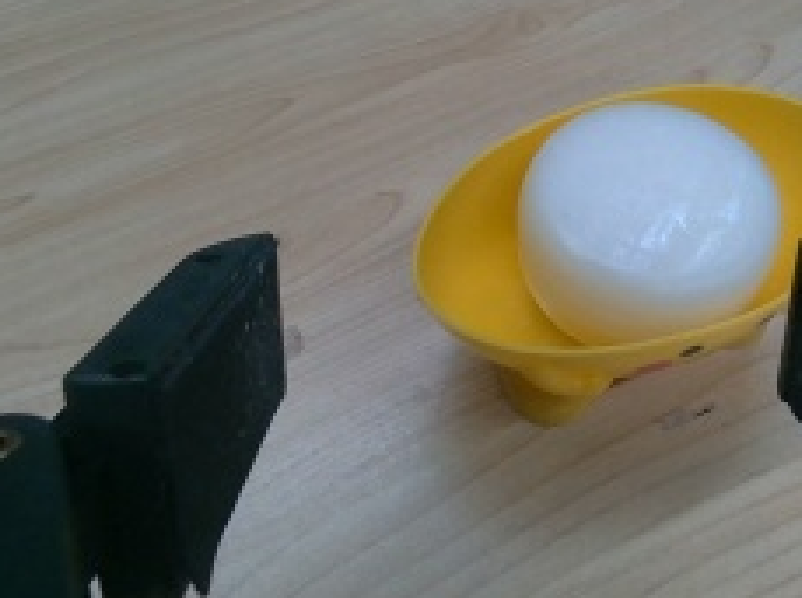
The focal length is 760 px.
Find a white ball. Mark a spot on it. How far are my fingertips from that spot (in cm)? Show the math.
Where the fingertips would meet: pixel (524, 292), depth ≈ 11.4 cm
White ball: pixel (646, 190), depth ≈ 18.5 cm
Forward = object depth - fingertip depth = 18.5 - 11.4 = 7.1 cm
Right of the fingertips ≈ 3.6 cm
Down from the fingertips ≈ -2.0 cm
Distance = sqrt(forward^2 + right^2 + down^2) = sqrt(7.1^2 + 3.6^2 + (-2.0)^2) = 8.2 cm
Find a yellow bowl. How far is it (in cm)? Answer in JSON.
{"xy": [558, 372], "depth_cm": 18.0}
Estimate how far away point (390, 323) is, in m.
0.239
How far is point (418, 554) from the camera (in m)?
0.199
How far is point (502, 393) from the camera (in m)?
0.225
